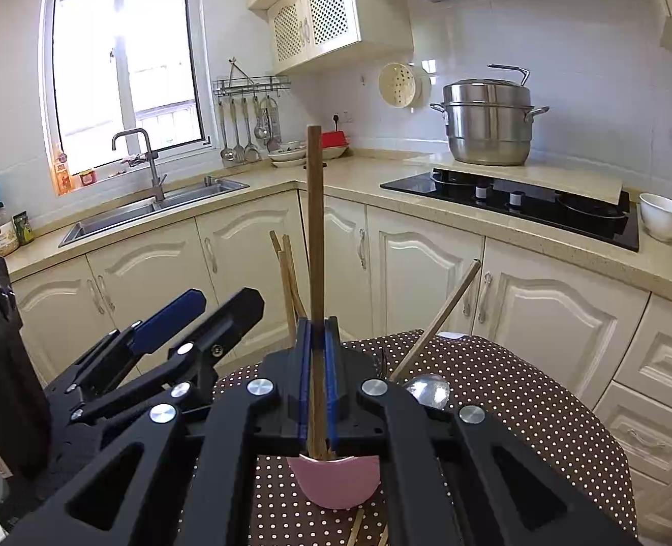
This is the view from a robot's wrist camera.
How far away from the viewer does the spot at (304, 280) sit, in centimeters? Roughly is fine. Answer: Roughly 137 centimeters from the viewpoint.
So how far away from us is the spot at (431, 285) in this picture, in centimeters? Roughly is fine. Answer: 82 centimeters.
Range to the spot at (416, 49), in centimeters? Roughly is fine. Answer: 108 centimeters.
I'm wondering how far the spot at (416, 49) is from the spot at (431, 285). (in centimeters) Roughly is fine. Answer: It comes to 103 centimeters.
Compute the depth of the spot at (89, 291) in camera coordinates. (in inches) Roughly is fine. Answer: It's about 33 inches away.
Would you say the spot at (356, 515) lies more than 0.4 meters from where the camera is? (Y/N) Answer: N
